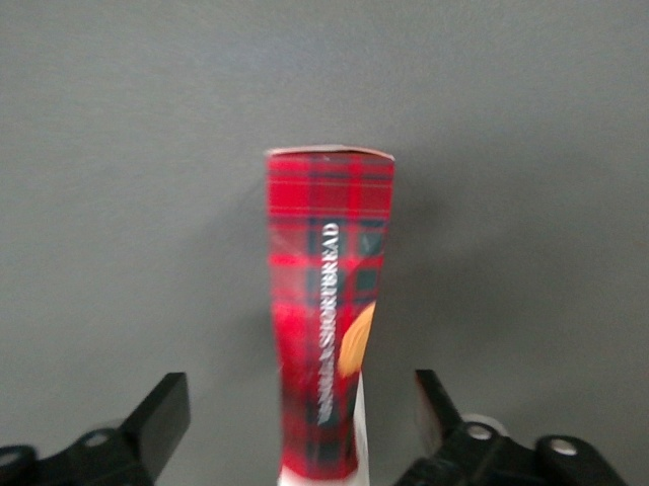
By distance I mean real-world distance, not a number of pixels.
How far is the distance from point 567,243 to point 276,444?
225 mm

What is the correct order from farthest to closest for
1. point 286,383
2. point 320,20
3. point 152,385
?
point 152,385 → point 320,20 → point 286,383

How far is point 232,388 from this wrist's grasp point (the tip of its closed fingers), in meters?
0.107

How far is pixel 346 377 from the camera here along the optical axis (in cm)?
14.2

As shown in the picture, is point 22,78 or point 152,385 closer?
point 22,78

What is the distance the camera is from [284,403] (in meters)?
0.149

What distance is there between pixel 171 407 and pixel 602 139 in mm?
253

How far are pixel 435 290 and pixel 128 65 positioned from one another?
211mm

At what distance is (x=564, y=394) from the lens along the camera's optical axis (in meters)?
0.259

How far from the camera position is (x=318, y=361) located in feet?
0.452

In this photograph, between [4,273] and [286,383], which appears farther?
[4,273]

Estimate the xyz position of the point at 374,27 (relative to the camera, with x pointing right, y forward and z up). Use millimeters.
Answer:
(24, 202, 114)

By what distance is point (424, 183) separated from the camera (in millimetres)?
222

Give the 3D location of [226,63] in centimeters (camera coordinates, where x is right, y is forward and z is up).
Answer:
(-5.3, 20.4, 9.7)

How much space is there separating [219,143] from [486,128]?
147mm

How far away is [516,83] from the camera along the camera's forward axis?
211mm

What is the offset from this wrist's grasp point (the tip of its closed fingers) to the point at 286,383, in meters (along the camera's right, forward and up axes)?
(-0.003, -0.019, 0.003)

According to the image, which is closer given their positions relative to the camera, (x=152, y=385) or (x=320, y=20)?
(x=320, y=20)

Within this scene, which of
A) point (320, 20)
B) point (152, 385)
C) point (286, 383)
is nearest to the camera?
point (286, 383)

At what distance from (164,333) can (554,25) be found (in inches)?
10.95

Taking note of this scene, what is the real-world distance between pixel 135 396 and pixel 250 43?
22.3cm

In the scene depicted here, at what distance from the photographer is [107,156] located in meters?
0.214

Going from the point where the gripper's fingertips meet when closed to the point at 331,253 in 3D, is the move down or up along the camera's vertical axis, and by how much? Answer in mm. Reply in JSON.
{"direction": "up", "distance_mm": 51}

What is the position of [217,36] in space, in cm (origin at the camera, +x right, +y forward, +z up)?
(-5.7, 20.1, 10.9)

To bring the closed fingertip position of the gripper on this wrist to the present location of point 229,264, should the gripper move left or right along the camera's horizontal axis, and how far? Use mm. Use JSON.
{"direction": "left", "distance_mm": 45}

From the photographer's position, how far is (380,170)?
0.130 m

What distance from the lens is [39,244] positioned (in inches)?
8.85
